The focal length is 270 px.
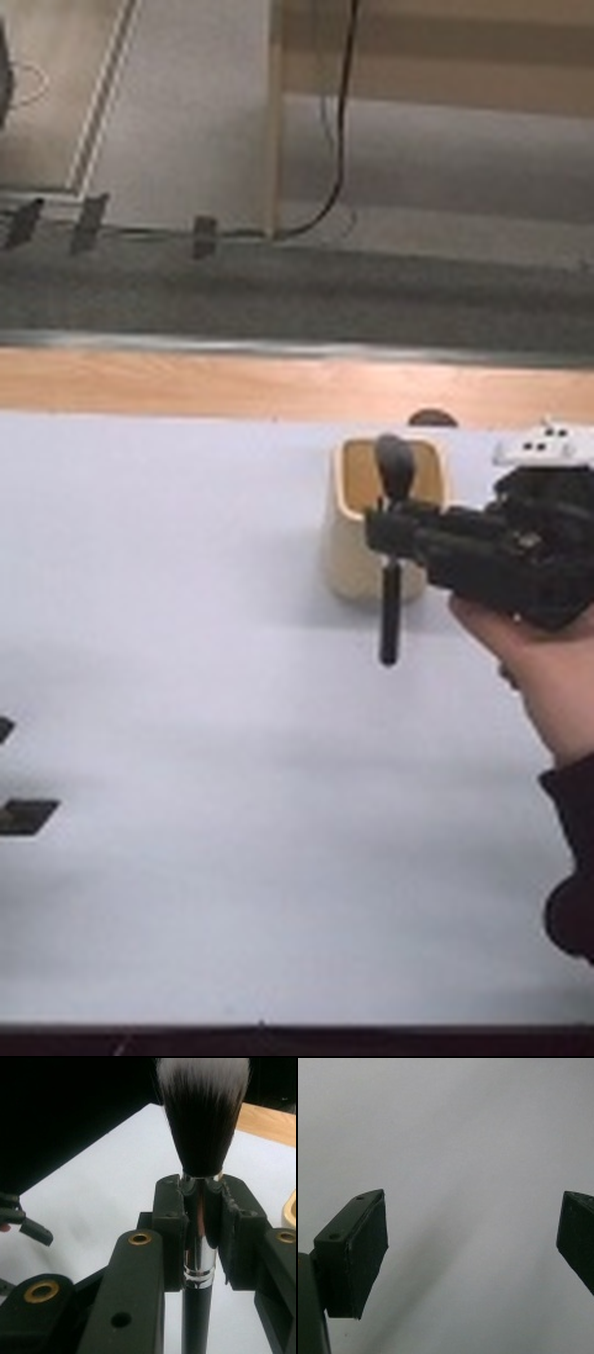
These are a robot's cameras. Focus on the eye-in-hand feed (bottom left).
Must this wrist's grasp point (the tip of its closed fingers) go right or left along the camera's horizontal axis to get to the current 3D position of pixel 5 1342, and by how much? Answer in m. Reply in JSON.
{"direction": "left", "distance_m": 0.047}

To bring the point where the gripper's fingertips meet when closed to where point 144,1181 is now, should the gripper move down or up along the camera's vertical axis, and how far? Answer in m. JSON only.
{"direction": "up", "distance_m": 0.046}

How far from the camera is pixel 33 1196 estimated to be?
20.57 inches

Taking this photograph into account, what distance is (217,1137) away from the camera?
0.080 metres

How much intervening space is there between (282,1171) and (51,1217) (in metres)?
0.370

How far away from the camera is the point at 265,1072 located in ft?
4.653

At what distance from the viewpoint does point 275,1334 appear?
67 mm

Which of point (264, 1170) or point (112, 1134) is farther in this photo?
point (112, 1134)

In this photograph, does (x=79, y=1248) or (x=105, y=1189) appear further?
(x=105, y=1189)

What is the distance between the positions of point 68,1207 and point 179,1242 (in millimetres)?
410

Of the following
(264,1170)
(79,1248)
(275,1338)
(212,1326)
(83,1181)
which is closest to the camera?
(275,1338)

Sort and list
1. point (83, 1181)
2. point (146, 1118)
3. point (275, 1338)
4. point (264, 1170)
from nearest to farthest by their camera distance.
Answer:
point (275, 1338) → point (264, 1170) → point (83, 1181) → point (146, 1118)

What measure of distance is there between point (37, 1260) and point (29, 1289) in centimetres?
37.5

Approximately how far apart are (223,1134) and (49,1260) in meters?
0.372

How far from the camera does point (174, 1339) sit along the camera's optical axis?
0.268 m

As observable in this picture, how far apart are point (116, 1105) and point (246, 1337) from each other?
0.860m

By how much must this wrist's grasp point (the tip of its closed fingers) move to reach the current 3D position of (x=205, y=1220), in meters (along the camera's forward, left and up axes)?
(-0.017, 0.001, 0.001)

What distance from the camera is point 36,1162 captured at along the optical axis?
2.684ft

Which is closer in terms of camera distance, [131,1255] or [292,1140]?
[131,1255]

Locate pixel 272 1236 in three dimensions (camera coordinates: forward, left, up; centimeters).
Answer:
(7.2, -3.5, -0.9)

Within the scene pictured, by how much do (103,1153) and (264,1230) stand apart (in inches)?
19.36

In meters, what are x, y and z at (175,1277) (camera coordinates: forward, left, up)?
(0.083, -0.009, -0.022)

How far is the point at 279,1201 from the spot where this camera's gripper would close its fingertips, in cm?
26.1

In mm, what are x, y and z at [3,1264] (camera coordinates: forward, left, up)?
(430, 217, -89)

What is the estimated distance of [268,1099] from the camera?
1.536 m

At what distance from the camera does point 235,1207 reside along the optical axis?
0.267 feet

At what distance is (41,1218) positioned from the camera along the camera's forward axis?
18.54 inches
